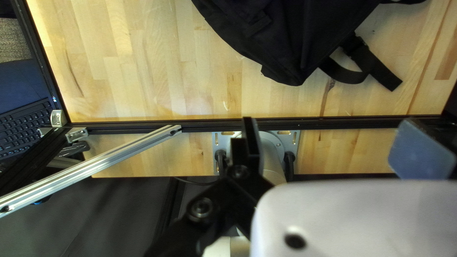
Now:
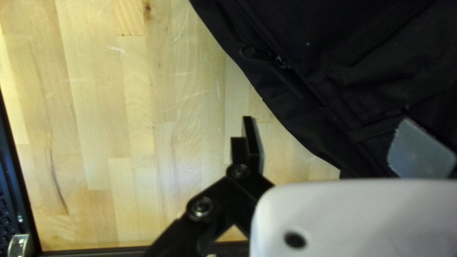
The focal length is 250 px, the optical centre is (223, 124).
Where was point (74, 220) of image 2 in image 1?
[88, 101]
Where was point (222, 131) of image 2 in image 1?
[177, 37]
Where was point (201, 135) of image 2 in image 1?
[162, 39]
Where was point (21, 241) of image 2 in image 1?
[57, 114]
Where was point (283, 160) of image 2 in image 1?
[222, 59]
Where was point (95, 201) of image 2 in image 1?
[99, 88]
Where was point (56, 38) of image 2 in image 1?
out of view
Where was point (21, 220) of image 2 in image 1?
[55, 100]
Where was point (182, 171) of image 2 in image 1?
[153, 66]
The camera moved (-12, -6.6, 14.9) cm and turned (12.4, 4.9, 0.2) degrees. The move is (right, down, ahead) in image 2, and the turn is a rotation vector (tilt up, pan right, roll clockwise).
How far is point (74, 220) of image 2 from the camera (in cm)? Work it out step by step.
Match in image 1: (88, 101)
Lens distortion: small
With the camera's turn undone = (88, 101) rotated by (-12.4, -4.9, -0.2) degrees = (58, 156)
Parallax in y = 156 - 220 = -64 px
Pixels from centre = 156 - 124 = 32 px
Depth = (focal length * move down - pixels from centre * move ahead) / parallax = (250 * (-6.6) - 32 * 14.9) / (-64) = (-1650 - 476.8) / (-64) = -2126.8 / (-64) = 33.2 cm
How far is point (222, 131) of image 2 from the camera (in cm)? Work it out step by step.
Match in image 1: (177, 37)
Lens distortion: small
With the camera's turn undone = (177, 37) rotated by (-12.4, -4.9, -0.2) degrees = (157, 93)
Parallax in x = 157 - 222 = -65 px
Pixels from centre = 157 - 223 = -66 px
Depth = (focal length * move right - pixels from centre * move ahead) / parallax = (250 * (-12) - (-66) * 14.9) / (-65) = (-3000 - (-983.4)) / (-65) = -2016.6 / (-65) = 31.0 cm
